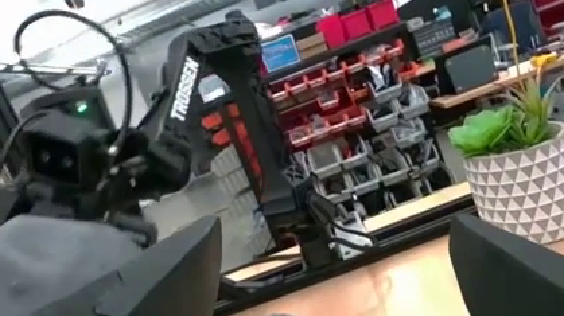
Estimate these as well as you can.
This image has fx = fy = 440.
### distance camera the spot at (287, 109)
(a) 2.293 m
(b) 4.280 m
a

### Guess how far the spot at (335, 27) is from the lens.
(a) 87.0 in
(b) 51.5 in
a

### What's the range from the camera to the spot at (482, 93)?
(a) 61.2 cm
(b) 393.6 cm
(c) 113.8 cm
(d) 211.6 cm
d

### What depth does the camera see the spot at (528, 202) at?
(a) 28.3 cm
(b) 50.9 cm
b

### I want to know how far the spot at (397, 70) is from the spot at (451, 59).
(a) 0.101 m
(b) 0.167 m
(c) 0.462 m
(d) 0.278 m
d

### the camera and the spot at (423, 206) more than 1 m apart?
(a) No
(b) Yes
a

